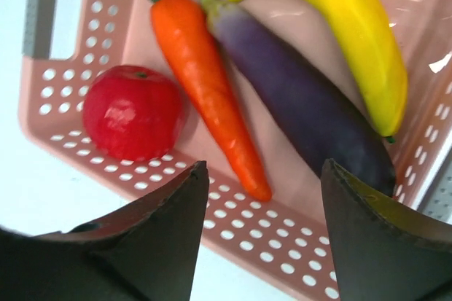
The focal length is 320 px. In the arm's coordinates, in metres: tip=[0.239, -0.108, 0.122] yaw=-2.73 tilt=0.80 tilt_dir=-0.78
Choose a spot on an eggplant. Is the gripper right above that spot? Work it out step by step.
Eggplant: pixel (300, 105)
Going straight down, the gripper lands at: (297, 141)
Offset right in the picture ≈ 0.002 m
Offset up in the picture ≈ 0.024 m
Picture right, in the arm's axes = (cos(yaw), sin(yaw)) = (cos(-2.73), sin(-2.73)) = (-0.916, -0.400)
Picture up, in the arm's axes = (-sin(yaw), cos(yaw)) = (0.400, -0.916)
Move = offset right × picture right + offset up × picture up = 0.002 × (-0.916, -0.400) + 0.024 × (0.400, -0.916) = (0.008, -0.023) m
Goal = tip + move = (0.239, -0.108) + (0.008, -0.023) = (0.247, -0.131) m
Length of the move = √(0.008² + (-0.023)²) = 0.024 m
Lined up (within 0.02 m)? 0.024 ≥ 0.02, so no
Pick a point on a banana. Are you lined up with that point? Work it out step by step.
Banana: pixel (351, 31)
Going straight down, the gripper lands at: (297, 141)
Offset right in the picture ≈ 0.033 m
Offset up in the picture ≈ 0.070 m
Picture right, in the arm's axes = (cos(yaw), sin(yaw)) = (cos(-2.73), sin(-2.73)) = (-0.916, -0.400)
Picture up, in the arm's axes = (-sin(yaw), cos(yaw)) = (0.400, -0.916)
Move = offset right × picture right + offset up × picture up = 0.033 × (-0.916, -0.400) + 0.070 × (0.400, -0.916) = (-0.002, -0.077) m
Goal = tip + move = (0.239, -0.108) + (-0.002, -0.077) = (0.237, -0.185) m
Length of the move = √((-0.002)² + (-0.077)²) = 0.077 m
Lined up (within 0.02 m)? 0.077 ≥ 0.02, so no
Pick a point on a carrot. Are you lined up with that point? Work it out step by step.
Carrot: pixel (206, 89)
Going straight down, the gripper lands at: (297, 141)
Offset right in the picture ≈ -0.066 m
Offset up in the picture ≈ 0.034 m
Picture right, in the arm's axes = (cos(yaw), sin(yaw)) = (cos(-2.73), sin(-2.73)) = (-0.916, -0.400)
Picture up, in the arm's axes = (-sin(yaw), cos(yaw)) = (0.400, -0.916)
Move = offset right × picture right + offset up × picture up = -0.066 × (-0.916, -0.400) + 0.034 × (0.400, -0.916) = (0.074, -0.005) m
Goal = tip + move = (0.239, -0.108) + (0.074, -0.005) = (0.313, -0.113) m
Length of the move = √(0.074² + (-0.005)²) = 0.074 m
Lined up (within 0.02 m)? 0.074 ≥ 0.02, so no
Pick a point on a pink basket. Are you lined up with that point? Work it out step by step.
Pink basket: pixel (52, 119)
Going straight down, the gripper lands at: (297, 141)
Offset right in the picture ≈ -0.206 m
Offset up in the picture ≈ 0.009 m
Picture right, in the arm's axes = (cos(yaw), sin(yaw)) = (cos(-2.73), sin(-2.73)) = (-0.916, -0.400)
Picture up, in the arm's axes = (-sin(yaw), cos(yaw)) = (0.400, -0.916)
Move = offset right × picture right + offset up × picture up = -0.206 × (-0.916, -0.400) + 0.009 × (0.400, -0.916) = (0.192, 0.074) m
Goal = tip + move = (0.239, -0.108) + (0.192, 0.074) = (0.431, -0.034) m
Length of the move = √(0.192² + 0.074²) = 0.206 m
Lined up (within 0.02 m)? 0.206 ≥ 0.02, so no
